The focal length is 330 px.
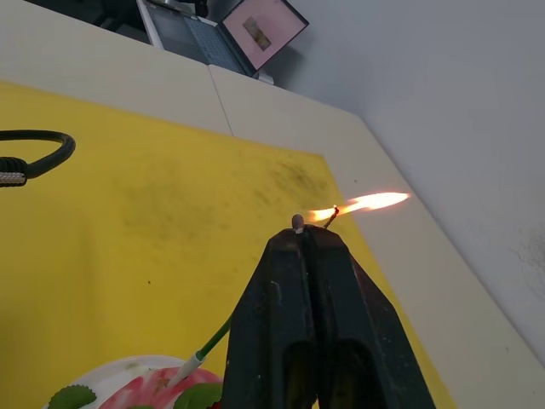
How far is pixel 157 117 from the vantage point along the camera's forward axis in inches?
15.75

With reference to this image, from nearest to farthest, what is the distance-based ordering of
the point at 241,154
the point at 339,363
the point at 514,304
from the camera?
the point at 339,363 < the point at 241,154 < the point at 514,304

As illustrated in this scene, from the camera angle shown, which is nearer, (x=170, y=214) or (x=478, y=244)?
(x=170, y=214)

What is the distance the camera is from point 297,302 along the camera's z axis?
0.07m

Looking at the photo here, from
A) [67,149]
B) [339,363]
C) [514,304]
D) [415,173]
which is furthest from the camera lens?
[415,173]

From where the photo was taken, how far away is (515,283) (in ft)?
1.70

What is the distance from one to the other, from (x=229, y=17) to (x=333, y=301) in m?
1.25

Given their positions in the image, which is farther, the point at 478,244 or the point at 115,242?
the point at 478,244

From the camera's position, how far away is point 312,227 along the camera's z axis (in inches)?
3.59

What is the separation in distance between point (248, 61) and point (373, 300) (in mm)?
1010

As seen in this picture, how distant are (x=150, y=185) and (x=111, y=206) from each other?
0.05 meters

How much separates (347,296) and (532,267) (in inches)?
23.13

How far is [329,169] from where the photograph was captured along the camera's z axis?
0.51 metres

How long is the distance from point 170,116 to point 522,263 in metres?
0.57

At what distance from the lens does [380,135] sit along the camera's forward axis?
75.5 cm

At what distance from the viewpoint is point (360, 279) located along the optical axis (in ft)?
0.24

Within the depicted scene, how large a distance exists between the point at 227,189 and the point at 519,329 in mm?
498

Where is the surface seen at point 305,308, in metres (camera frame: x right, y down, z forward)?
(0.006, 0.020, 0.063)

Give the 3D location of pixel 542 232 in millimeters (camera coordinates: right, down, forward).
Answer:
(412, 41, 499)

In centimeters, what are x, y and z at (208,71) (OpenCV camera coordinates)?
(-10.7, -22.5, 55.8)

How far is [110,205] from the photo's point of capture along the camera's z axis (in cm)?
27.5

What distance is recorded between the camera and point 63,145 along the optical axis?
0.16 m
